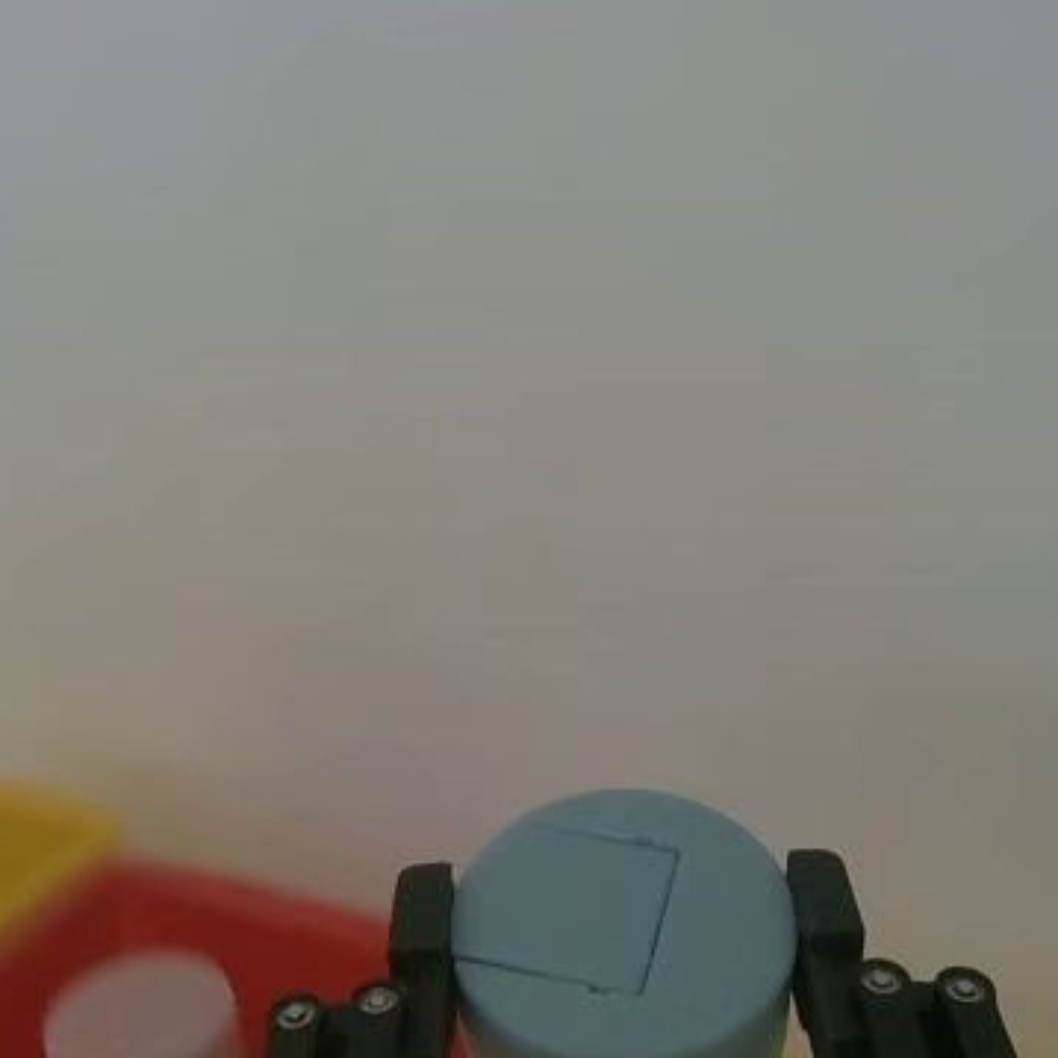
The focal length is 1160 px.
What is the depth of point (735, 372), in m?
0.32
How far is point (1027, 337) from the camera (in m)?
0.29
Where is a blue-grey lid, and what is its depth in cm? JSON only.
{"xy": [626, 920], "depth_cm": 16.1}
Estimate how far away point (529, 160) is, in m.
0.32
